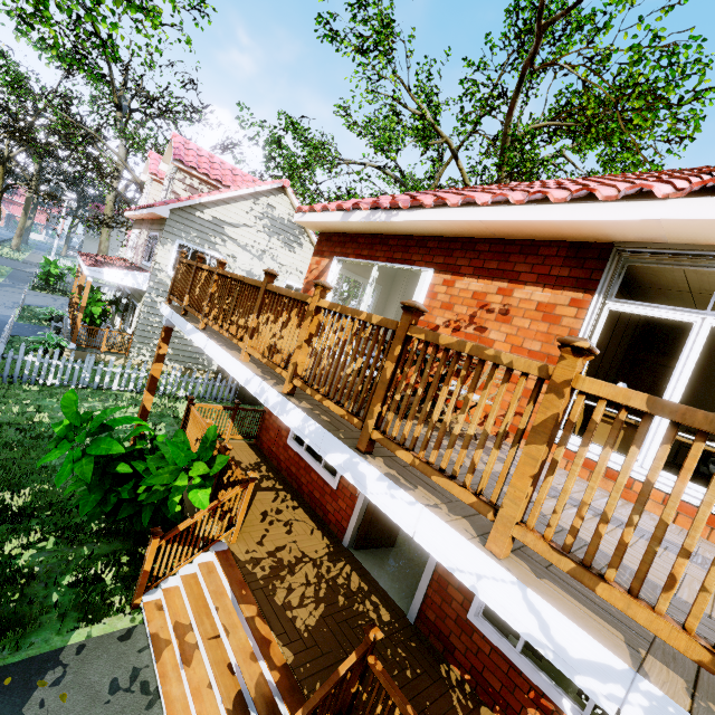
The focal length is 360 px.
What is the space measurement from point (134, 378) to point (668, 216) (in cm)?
1360

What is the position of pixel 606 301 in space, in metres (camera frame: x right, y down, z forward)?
(2.92, -0.66, 4.20)

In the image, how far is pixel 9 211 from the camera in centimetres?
7450

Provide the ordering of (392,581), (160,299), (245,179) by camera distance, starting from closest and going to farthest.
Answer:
1. (392,581)
2. (160,299)
3. (245,179)

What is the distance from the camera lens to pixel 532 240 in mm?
4941

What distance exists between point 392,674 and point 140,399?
10.7m

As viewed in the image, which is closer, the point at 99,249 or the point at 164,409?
the point at 164,409

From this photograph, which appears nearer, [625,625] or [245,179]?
[625,625]

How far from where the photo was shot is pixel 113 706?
377 cm

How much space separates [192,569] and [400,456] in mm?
4746

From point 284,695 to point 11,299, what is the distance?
24.3 m

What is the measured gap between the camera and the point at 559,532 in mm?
2277

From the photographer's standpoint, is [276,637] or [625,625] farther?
[276,637]

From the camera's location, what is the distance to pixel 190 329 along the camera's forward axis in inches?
218

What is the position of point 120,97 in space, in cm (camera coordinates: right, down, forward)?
(-2721, -2977, 4097)

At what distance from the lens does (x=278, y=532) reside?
20.3 feet

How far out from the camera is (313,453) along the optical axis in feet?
27.0

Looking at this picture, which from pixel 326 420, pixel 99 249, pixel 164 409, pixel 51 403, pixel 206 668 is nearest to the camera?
pixel 326 420

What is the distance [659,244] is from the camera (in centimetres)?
387

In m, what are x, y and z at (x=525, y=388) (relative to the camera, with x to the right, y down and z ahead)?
(2.19, 0.40, 4.65)

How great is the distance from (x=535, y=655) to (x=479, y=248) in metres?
5.33

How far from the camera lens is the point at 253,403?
48.8 feet

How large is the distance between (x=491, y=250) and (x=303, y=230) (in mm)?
13630
